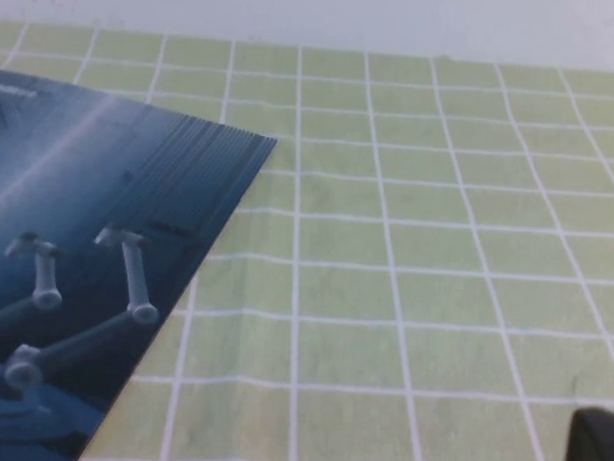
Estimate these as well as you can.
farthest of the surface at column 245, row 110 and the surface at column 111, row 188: surface at column 245, row 110
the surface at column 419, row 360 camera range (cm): 32.8
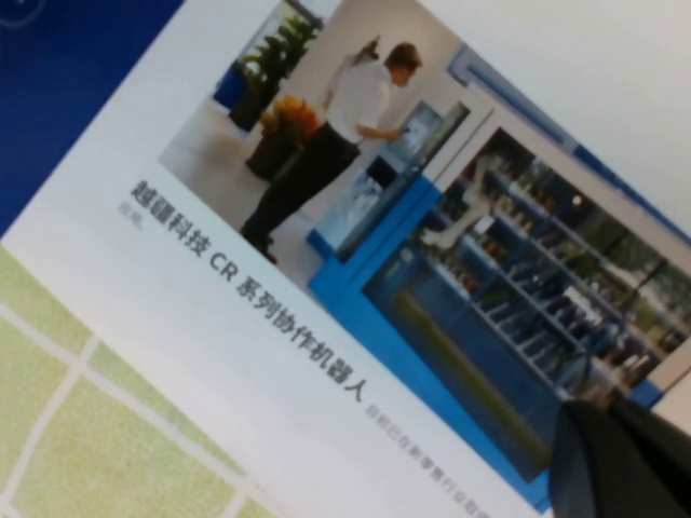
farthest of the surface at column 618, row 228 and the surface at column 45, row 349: surface at column 45, row 349
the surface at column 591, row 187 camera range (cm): 12.5
